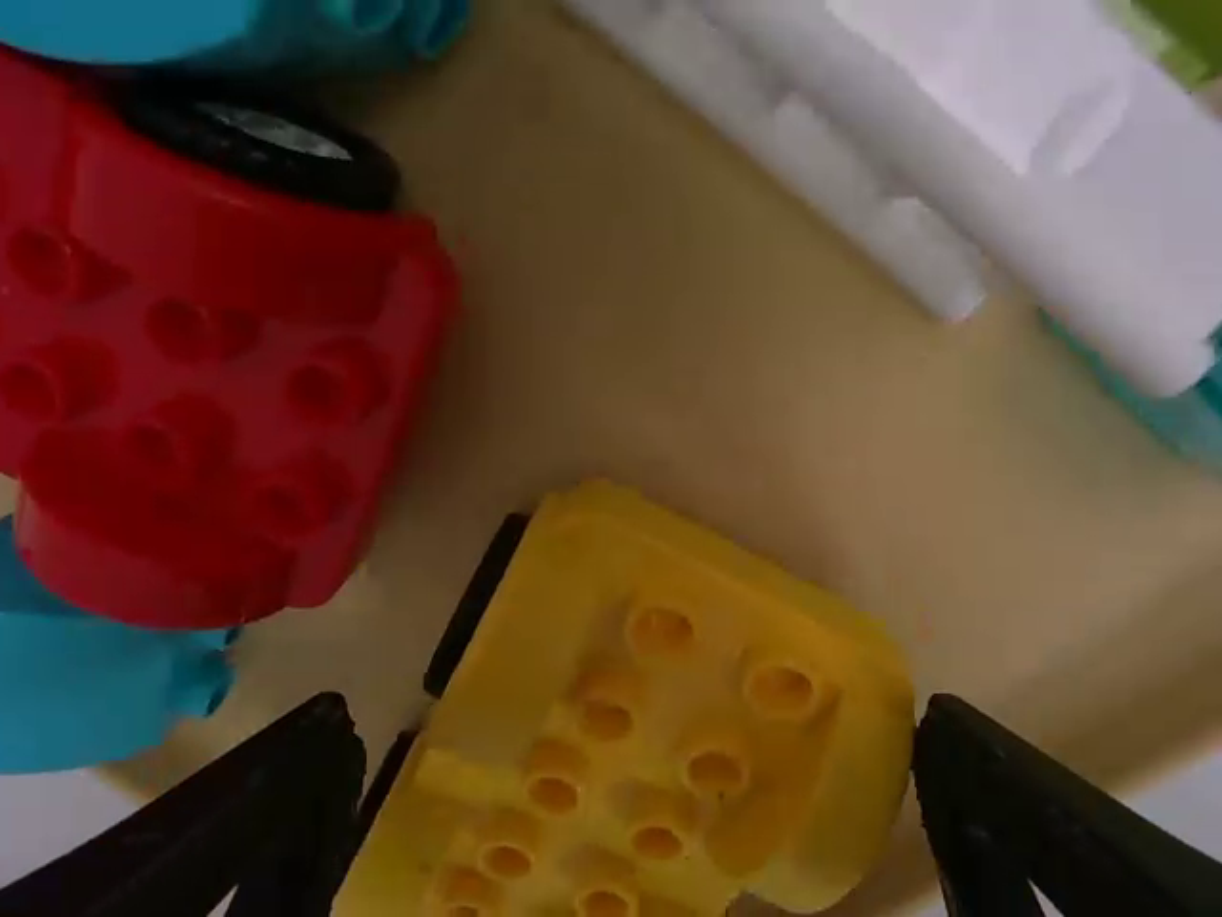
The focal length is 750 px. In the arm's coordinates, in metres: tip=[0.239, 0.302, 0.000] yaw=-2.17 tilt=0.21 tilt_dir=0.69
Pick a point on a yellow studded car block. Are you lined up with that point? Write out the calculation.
Yellow studded car block: pixel (632, 734)
Where the gripper would land: (631, 736)
Offset right in the picture: about 0.001 m
Offset up in the picture: about 0.003 m
Picture right, in the arm's axes = (cos(yaw), sin(yaw)) = (cos(-2.17), sin(-2.17)) = (-0.564, -0.826)
Picture up, in the arm's axes = (-sin(yaw), cos(yaw)) = (0.826, -0.564)
Move = offset right * picture right + offset up * picture up = 0.001 * (-0.564, -0.826) + 0.003 * (0.826, -0.564) = (0.002, -0.003) m
Target = tip + move = (0.239, 0.302) + (0.002, -0.003) = (0.241, 0.299) m
Length of the move = sqrt(0.002^2 + (-0.003)^2) = 0.004 m
Lined up (within 0.02 m)? 0.004 < 0.02, so yes
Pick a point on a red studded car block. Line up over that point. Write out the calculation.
Red studded car block: pixel (201, 362)
Where the gripper would land: (631, 736)
Offset right in the picture: about -0.051 m
Offset up in the picture: about 0.046 m
Picture right, in the arm's axes = (cos(yaw), sin(yaw)) = (cos(-2.17), sin(-2.17)) = (-0.564, -0.826)
Picture up, in the arm's axes = (-sin(yaw), cos(yaw)) = (0.826, -0.564)
Move = offset right * picture right + offset up * picture up = -0.051 * (-0.564, -0.826) + 0.046 * (0.826, -0.564) = (0.067, 0.016) m
Target = tip + move = (0.239, 0.302) + (0.067, 0.016) = (0.306, 0.318) m
Length of the move = sqrt(0.067^2 + 0.016^2) = 0.069 m
Lined up already (within 0.02 m)? 0.069 >= 0.02, so no
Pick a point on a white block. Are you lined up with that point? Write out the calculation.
White block: pixel (953, 155)
Where the gripper would land: (631, 736)
Offset right in the picture: about 0.026 m
Offset up in the picture: about 0.069 m
Picture right, in the arm's axes = (cos(yaw), sin(yaw)) = (cos(-2.17), sin(-2.17)) = (-0.564, -0.826)
Picture up, in the arm's axes = (-sin(yaw), cos(yaw)) = (0.826, -0.564)
Move = offset right * picture right + offset up * picture up = 0.026 * (-0.564, -0.826) + 0.069 * (0.826, -0.564) = (0.042, -0.060) m
Target = tip + move = (0.239, 0.302) + (0.042, -0.060) = (0.281, 0.242) m
Length of the move = sqrt(0.042^2 + (-0.060)^2) = 0.073 m
Lined up (within 0.02 m)? 0.073 >= 0.02, so no
